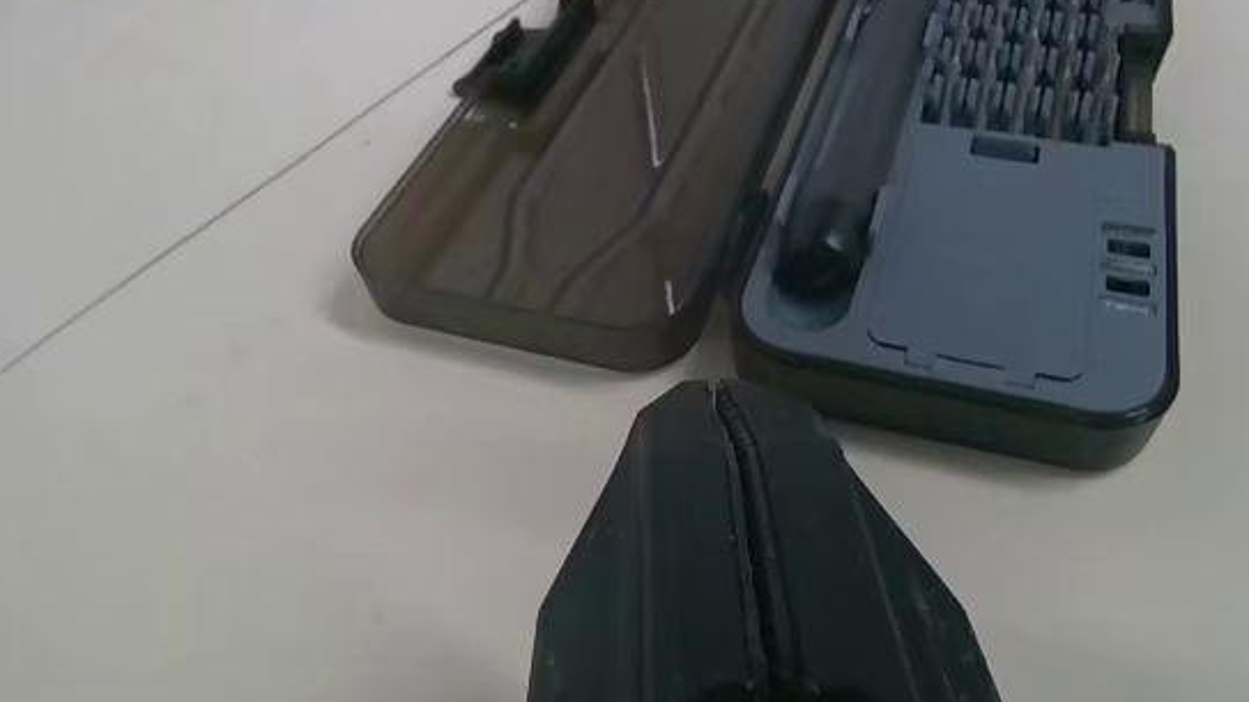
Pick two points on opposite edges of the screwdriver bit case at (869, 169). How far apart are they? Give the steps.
Physical size ≈ 18.0 cm
Endpoints: (419, 158), (1174, 178)
Size in pixels = sqrt((1174 - 419)^2 + (178 - 158)^2) = 755 px
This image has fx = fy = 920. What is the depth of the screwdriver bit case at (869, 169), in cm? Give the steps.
Depth = focal length * physical size / size in pixels = 920 * 18.0 / 755 = 21.9 cm
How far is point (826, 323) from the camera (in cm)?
17.9
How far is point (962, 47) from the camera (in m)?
0.229
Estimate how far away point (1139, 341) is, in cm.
16.8
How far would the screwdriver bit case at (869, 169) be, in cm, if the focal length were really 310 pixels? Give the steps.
Depth = focal length * physical size / size in pixels = 310 * 18.0 / 755 = 7.4 cm
